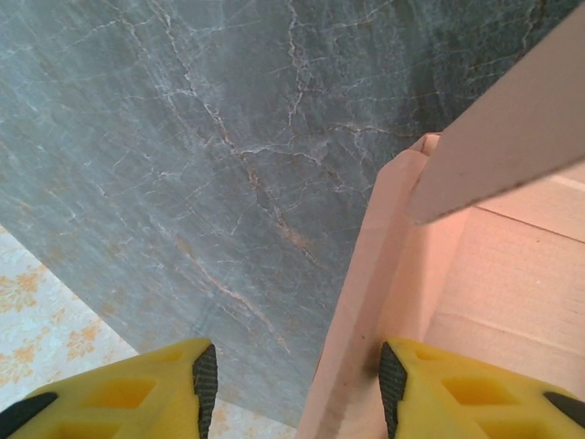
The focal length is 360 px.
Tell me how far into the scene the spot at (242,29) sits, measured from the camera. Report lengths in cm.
12.5
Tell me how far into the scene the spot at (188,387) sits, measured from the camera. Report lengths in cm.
7.2
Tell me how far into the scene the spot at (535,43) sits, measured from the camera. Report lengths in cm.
9.8
